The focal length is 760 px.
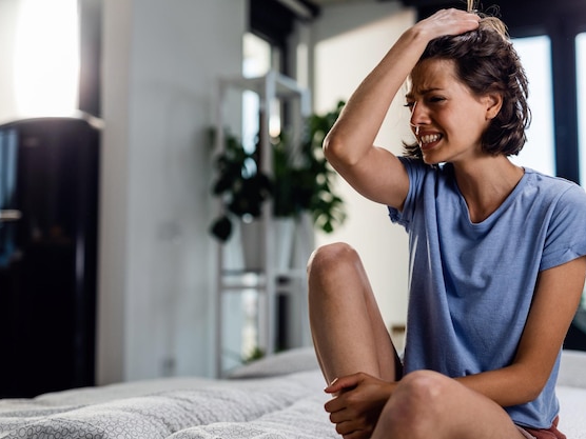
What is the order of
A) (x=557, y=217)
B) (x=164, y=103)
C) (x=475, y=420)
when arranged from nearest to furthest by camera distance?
(x=475, y=420) < (x=557, y=217) < (x=164, y=103)

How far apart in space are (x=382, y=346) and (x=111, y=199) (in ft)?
7.25

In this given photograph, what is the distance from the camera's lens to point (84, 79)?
360 cm

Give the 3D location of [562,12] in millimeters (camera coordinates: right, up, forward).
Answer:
(1615, 1245, 4530)

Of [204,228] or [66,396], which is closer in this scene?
[66,396]

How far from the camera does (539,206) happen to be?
122cm

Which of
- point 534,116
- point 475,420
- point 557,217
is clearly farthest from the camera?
point 534,116

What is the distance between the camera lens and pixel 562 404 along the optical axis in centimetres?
186

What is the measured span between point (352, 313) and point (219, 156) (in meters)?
2.46

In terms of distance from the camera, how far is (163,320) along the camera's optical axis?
3.53 m

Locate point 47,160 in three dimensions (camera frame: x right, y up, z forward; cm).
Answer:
(-102, 25, 320)

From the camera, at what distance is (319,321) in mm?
1282

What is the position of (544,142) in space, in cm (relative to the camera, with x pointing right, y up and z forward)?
(151, 46, 454)

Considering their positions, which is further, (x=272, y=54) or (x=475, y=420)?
(x=272, y=54)

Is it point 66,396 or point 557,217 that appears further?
point 66,396

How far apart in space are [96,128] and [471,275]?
247 centimetres

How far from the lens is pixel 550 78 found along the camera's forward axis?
452cm

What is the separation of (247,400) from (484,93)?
0.86 meters

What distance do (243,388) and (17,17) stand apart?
2848 millimetres

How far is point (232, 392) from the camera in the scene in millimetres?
1710

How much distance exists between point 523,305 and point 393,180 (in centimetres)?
32

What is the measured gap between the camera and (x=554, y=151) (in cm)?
450

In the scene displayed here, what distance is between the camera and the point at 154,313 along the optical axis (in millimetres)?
3457
